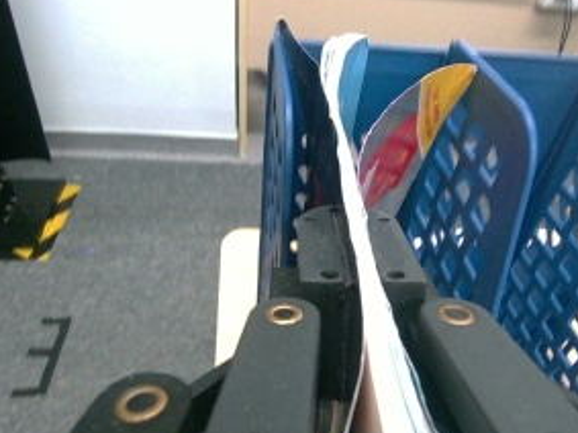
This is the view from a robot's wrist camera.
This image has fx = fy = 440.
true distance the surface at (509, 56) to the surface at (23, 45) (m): 1.57
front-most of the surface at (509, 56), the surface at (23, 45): surface at (509, 56)
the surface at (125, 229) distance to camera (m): 1.36
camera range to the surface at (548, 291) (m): 0.26
